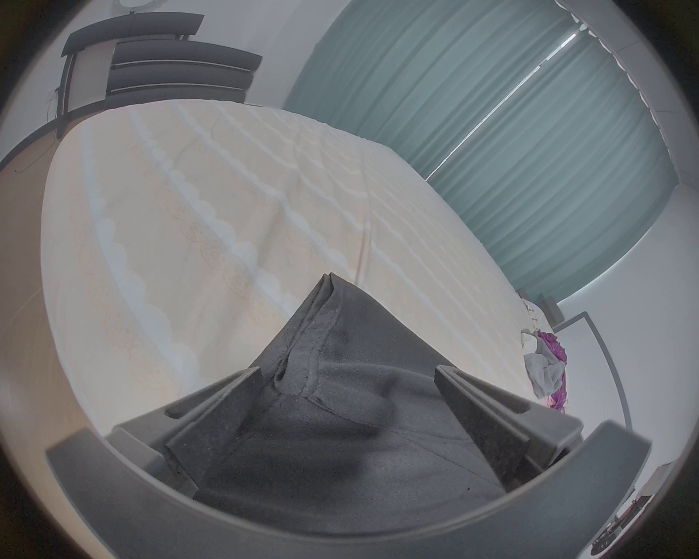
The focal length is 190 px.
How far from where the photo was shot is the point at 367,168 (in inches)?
17.46

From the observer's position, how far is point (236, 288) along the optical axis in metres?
0.117

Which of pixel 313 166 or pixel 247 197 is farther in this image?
pixel 313 166

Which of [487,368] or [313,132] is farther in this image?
[313,132]

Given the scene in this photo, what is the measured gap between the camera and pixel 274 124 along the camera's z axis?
0.308m

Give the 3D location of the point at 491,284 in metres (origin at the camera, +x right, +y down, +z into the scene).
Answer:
(0.518, 0.019, 0.585)

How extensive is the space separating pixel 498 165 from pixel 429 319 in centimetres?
157.4

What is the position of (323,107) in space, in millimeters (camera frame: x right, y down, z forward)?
(-244, -1668, 1428)

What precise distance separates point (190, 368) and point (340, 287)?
12.4cm

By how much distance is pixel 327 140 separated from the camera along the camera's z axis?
1.371 feet

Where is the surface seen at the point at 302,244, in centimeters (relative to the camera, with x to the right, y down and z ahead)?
(-4.4, -3.3, 17.5)

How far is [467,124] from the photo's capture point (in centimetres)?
100.1

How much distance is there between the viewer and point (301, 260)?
16.5 cm

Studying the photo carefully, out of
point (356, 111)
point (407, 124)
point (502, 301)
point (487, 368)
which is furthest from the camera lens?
point (356, 111)

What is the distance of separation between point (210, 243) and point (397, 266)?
21.5 cm

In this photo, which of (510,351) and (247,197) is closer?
(247,197)

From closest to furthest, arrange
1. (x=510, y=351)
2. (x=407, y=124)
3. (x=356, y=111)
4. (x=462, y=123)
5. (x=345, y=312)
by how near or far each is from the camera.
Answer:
(x=345, y=312) → (x=510, y=351) → (x=462, y=123) → (x=407, y=124) → (x=356, y=111)

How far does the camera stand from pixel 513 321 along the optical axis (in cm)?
56.6

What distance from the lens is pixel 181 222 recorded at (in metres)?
0.113

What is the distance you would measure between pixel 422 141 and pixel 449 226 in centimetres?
111.0

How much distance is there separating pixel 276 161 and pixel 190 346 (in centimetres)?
25.4

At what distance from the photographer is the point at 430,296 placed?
10.52 inches

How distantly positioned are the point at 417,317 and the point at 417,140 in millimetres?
1618
